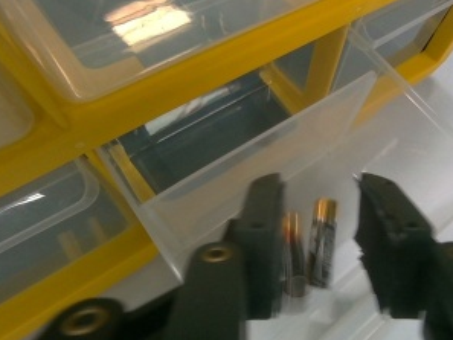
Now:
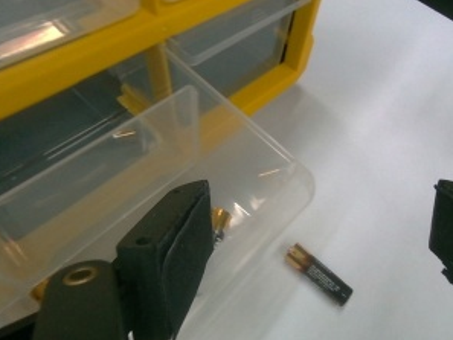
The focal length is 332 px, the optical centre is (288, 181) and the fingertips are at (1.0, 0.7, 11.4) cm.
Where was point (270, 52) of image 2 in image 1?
[411, 41]
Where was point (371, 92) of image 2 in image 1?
out of view
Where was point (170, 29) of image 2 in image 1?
[363, 9]
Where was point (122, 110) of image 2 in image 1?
[264, 86]
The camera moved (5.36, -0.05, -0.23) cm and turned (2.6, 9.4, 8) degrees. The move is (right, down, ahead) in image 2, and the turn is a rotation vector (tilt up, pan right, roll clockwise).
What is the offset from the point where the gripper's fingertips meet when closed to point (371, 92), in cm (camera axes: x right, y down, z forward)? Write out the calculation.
In image 1: out of view, so can't triangulate
Depth by eye: about 32.8 cm
Right of the camera = (x - centre x) * depth / focal length = (371 - 288) * 32.8 / 332 = 8.2 cm
Down from the camera = (y - centre y) * depth / focal length = (92 - 181) * 32.8 / 332 = -8.8 cm
Offset = (right, down, depth) - fingertips = (8.2, -8.8, 32.8) - (1.0, 0.7, 11.4) = (7.2, -9.5, 21.4) cm
Between the fingers? no
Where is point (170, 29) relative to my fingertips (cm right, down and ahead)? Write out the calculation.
In image 1: (363, 9)
Lens distortion: small
Corrected for the turn = (363, 9) rotated by (-2.6, -9.4, -8) degrees = (284, 26)
Parallax in x = 284 - 170 = 114 px
Pixels from centre = 284 - 288 = -4 px
Depth = (focal length * move right - pixels from centre * move ahead) / parallax = (332 * 5.36 - (-4) * (-0.23)) / 114 = (1779.52 - 0.92) / 114 = 1778.6 / 114 = 15.6 cm
Right of the camera = (x - centre x) * depth / focal length = (170 - 288) * 15.6 / 332 = -5.5 cm
Down from the camera = (y - centre y) * depth / focal length = (29 - 181) * 15.6 / 332 = -7.1 cm
Offset = (right, down, depth) - fingertips = (-5.5, -7.1, 15.6) - (1.0, 0.7, 11.4) = (-6.5, -7.8, 4.2) cm
Between the fingers? no
